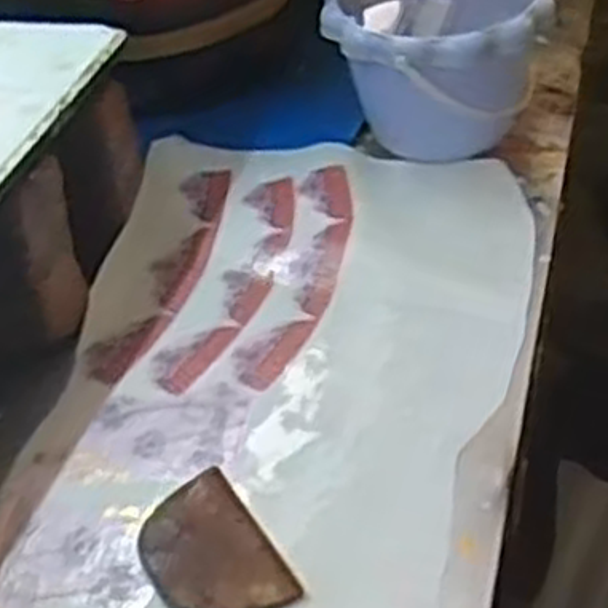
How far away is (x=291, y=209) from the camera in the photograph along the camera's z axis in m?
0.810

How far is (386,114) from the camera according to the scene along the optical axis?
0.826 metres

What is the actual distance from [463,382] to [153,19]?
14.62 inches

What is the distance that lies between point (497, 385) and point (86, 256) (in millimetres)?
276

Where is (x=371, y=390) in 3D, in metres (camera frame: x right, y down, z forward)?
(0.039, 0.049, 0.664)

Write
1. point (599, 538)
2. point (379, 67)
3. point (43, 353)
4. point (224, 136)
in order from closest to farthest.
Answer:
point (43, 353) → point (379, 67) → point (224, 136) → point (599, 538)

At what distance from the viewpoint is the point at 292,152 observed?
33.91 inches

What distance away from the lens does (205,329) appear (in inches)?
28.73

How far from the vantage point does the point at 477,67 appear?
2.498 ft

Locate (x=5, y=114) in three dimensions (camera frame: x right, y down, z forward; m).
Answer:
(-0.180, -0.115, 0.693)

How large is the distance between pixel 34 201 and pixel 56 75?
10.2cm

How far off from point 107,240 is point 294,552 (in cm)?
26.6

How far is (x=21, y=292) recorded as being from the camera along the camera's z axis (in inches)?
26.52

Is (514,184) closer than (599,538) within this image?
Yes

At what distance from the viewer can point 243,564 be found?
57.2 centimetres

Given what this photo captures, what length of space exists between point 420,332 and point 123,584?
22.9 cm

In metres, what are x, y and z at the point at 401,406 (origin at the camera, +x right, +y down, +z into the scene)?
(0.056, 0.057, 0.654)

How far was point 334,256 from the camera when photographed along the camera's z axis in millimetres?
762

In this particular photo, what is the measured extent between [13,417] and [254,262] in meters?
0.183

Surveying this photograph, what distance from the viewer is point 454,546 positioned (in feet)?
1.889

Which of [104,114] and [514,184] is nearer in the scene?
[104,114]

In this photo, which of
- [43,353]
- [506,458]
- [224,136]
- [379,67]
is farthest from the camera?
[224,136]

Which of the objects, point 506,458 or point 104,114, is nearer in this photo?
point 506,458
